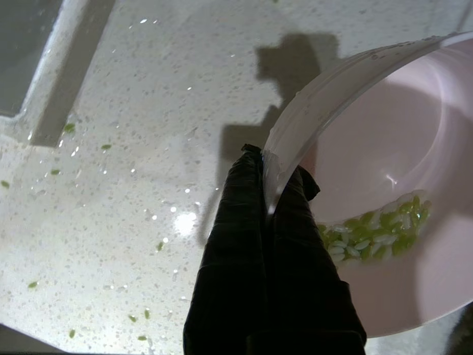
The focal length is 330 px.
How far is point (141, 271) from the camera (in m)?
0.317
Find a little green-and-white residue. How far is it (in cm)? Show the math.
Location: (375, 235)
Edge pixels: (372, 211), (388, 257)
Apparent span = sqrt((388 - 372)**2 + (257 - 211)**2) = 49 px
Physical span ~ 2.5 cm
Distance = focal length * physical span / apparent span = 330 * 2.5 / 49 = 16.8 cm
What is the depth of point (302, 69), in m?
0.315
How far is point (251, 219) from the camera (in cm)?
9.8
